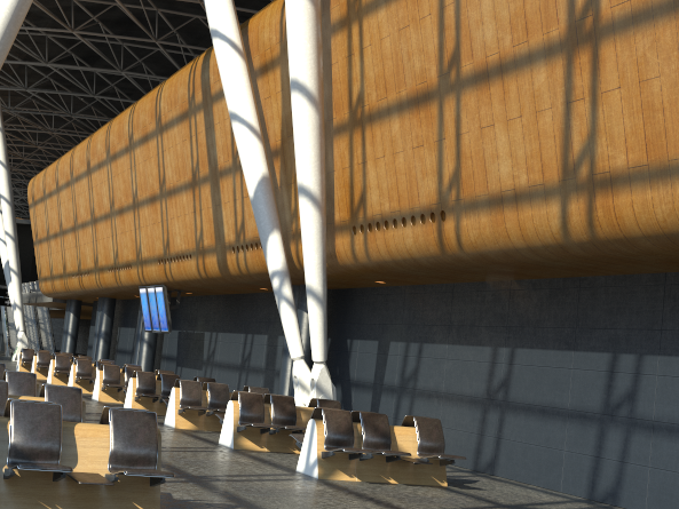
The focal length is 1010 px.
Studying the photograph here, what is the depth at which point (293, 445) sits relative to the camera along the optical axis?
15616mm

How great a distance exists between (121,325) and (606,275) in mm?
26084

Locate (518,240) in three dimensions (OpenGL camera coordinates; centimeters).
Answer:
(225, 17, -1294)

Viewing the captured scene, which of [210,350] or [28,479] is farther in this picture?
[210,350]

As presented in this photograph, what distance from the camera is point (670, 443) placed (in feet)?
41.0

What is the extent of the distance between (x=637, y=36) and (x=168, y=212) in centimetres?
1670

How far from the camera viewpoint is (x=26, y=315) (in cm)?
5770

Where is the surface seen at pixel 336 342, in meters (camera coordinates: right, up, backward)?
(-0.08, -1.84, -21.01)

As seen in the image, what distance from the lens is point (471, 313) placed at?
16.7 metres

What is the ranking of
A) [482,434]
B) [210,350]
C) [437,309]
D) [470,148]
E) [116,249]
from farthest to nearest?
[116,249] > [210,350] > [437,309] > [482,434] > [470,148]

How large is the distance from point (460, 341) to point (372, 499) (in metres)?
6.15

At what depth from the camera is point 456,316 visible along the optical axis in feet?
56.1

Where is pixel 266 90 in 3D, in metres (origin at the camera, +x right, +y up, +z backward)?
(-1.40, 3.11, -19.31)

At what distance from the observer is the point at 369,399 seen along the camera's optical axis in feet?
63.6

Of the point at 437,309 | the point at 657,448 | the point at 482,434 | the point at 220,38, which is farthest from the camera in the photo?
the point at 220,38

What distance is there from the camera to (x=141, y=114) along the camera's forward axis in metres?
26.9

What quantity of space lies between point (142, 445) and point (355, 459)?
5.00m

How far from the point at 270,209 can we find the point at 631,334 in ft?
25.2

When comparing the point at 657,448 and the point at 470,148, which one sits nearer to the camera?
the point at 657,448

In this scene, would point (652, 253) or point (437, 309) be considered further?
point (437, 309)

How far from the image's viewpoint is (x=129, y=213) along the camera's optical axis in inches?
1140

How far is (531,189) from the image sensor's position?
12.5 m

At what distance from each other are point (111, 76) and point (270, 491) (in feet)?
181
